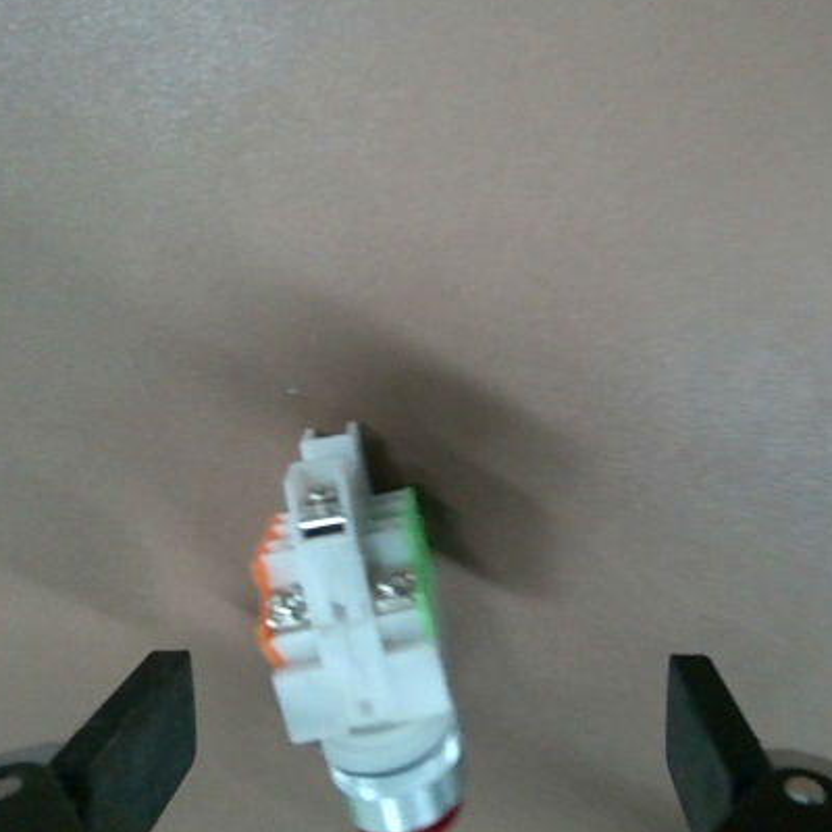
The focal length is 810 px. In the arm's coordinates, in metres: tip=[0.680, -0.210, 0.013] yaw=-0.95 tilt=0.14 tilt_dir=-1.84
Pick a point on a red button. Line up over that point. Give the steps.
Red button: pixel (356, 654)
Going straight down, the gripper lands at: (430, 698)
Error right in the image ≈ -0.013 m
Error up in the image ≈ 0.020 m
Image right, in the arm's axes = (cos(yaw), sin(yaw)) = (cos(-0.95), sin(-0.95)) = (0.582, -0.813)
Image up, in the arm's axes = (-sin(yaw), cos(yaw)) = (0.813, 0.582)
Move = error right × image right + error up × image up = -0.013 × (0.582, -0.813) + 0.020 × (0.813, 0.582) = (0.009, 0.022) m
New position = tip + move = (0.680, -0.210) + (0.009, 0.022) = (0.689, -0.188) m
Distance to move = √(0.009² + 0.022²) = 0.024 m
Lined up to begin with (within 0.02 m)? 0.024 ≥ 0.02, so no
